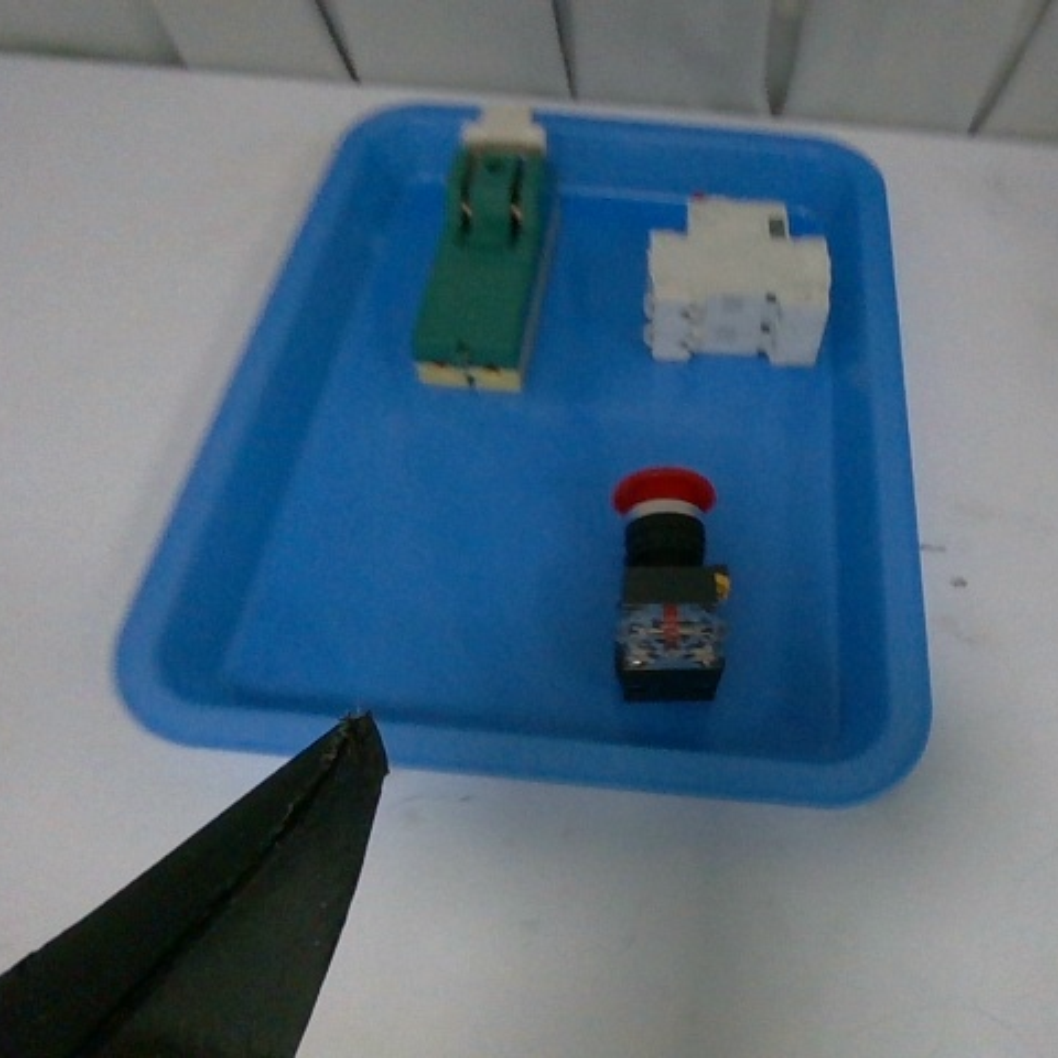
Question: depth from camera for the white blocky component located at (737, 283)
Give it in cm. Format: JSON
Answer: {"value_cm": 37.5}

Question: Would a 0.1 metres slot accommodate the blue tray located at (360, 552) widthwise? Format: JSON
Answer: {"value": false}

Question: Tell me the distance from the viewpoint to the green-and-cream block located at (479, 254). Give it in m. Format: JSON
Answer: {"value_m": 0.388}

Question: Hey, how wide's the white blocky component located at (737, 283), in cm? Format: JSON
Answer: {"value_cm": 7.7}

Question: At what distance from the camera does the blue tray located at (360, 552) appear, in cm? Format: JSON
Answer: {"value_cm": 34.1}

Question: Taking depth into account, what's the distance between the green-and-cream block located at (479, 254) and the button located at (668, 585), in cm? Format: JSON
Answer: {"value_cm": 18.7}

